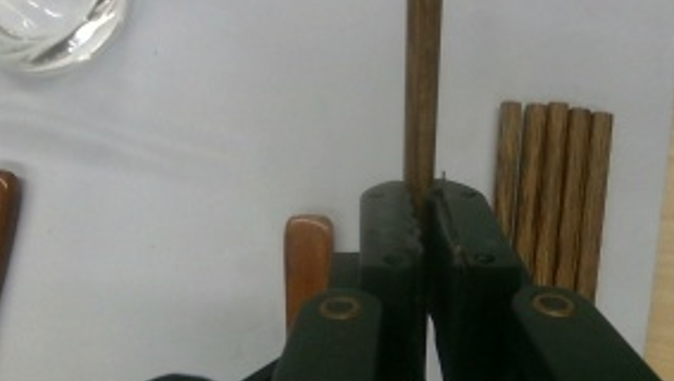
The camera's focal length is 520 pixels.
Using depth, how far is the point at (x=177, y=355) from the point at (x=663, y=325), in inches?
The vector from the point at (x=177, y=355) to the point at (x=663, y=325) has a length of 6.7 in.
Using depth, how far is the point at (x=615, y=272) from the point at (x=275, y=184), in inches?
The vector from the point at (x=615, y=272) to the point at (x=275, y=184) has a length of 4.6 in.
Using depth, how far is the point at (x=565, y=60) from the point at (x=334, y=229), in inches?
The vector from the point at (x=565, y=60) to the point at (x=334, y=229) has a length of 3.9 in.
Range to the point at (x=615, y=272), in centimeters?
Measured from the camera, the point at (x=615, y=272) is 16.6 cm away.
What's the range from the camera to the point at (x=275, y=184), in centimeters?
The camera sees the point at (x=275, y=184) at a depth of 17.9 cm.
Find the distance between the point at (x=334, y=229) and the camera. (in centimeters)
Seen from the camera, the point at (x=334, y=229) lies at a depth of 17.5 cm.
